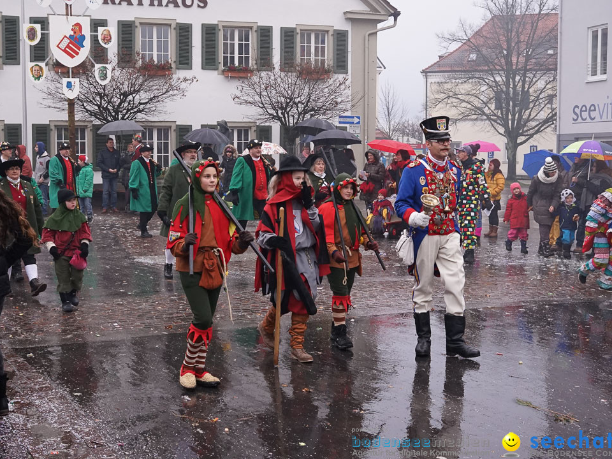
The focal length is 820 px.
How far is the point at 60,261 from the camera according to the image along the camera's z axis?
9.21m

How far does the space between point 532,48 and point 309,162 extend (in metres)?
46.2

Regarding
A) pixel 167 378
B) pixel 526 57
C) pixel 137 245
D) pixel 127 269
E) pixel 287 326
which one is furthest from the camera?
pixel 526 57

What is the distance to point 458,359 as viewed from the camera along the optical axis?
284 inches

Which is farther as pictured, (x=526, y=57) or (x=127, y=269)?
(x=526, y=57)

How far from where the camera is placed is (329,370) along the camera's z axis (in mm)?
6797

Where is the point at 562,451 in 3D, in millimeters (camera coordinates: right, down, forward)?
(1566, 1356, 4977)

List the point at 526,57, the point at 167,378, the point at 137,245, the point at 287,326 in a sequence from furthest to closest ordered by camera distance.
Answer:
1. the point at 526,57
2. the point at 137,245
3. the point at 287,326
4. the point at 167,378

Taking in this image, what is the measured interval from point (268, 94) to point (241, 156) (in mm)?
14071

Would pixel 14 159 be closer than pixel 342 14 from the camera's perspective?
Yes

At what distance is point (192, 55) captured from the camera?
28.7m

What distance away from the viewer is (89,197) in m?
19.5

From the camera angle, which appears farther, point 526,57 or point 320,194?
point 526,57

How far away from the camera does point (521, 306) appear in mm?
9703

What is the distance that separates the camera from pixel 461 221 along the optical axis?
38.7 feet

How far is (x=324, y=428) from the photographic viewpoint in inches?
212

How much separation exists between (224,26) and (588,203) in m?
17.6

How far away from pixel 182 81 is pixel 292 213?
22.1 metres

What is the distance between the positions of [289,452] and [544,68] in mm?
51408

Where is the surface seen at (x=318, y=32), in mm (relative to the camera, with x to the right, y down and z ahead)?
(455, -7200, 29859)

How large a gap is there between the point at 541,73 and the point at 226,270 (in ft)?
169

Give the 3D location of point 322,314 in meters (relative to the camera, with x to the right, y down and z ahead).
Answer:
(0.19, 0.95, 9.08)

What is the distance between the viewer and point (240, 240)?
6.39 metres
